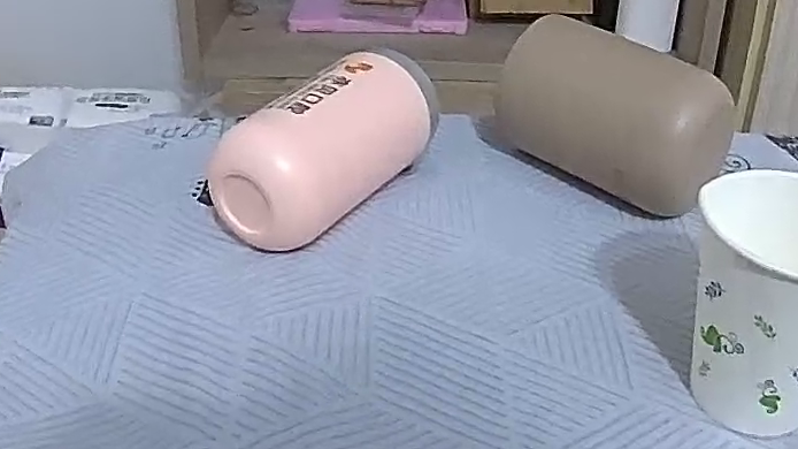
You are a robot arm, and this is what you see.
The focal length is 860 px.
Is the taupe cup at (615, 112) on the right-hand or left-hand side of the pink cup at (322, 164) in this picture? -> right
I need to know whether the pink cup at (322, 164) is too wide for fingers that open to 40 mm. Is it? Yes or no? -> Yes.
